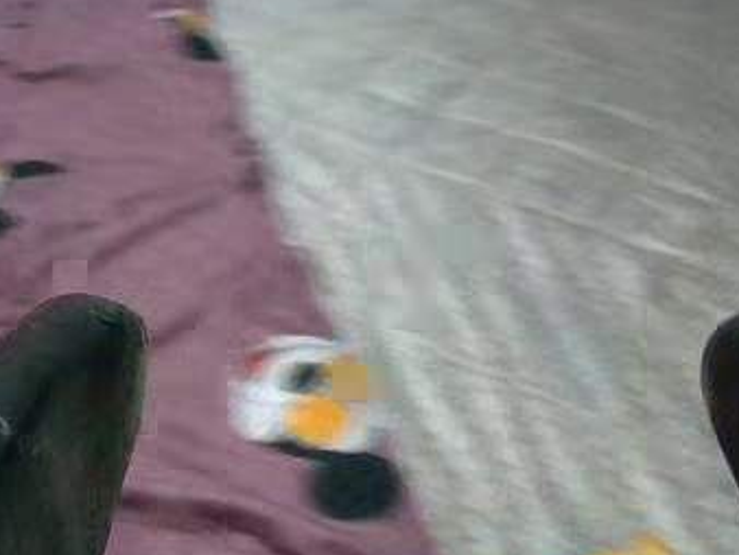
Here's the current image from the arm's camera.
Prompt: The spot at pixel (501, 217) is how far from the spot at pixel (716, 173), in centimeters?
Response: 21.6cm.

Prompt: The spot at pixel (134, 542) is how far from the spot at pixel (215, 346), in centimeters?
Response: 15.6cm.

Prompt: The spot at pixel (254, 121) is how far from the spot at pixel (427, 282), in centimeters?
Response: 24.8cm.

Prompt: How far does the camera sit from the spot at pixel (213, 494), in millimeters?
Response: 434mm.

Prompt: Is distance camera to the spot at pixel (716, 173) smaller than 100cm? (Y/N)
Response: Y.

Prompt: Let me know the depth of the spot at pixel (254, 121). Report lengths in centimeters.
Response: 77.8cm.

